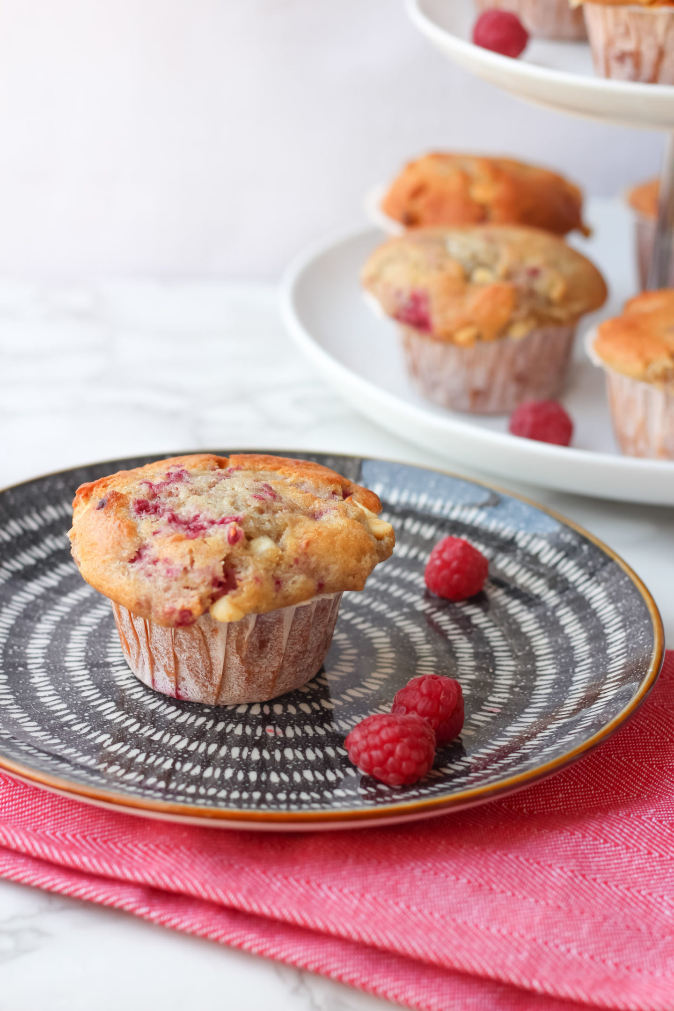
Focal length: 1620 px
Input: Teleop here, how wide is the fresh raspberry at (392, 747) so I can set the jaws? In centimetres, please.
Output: 2.2 cm
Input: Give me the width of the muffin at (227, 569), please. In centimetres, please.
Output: 8.0 cm
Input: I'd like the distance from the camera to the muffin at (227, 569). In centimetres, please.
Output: 40.5 cm
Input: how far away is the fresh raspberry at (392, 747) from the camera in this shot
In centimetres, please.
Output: 38.1 cm
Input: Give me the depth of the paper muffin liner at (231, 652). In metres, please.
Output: 0.415 m
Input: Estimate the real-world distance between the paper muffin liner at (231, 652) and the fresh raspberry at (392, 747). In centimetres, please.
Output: 5.6 cm
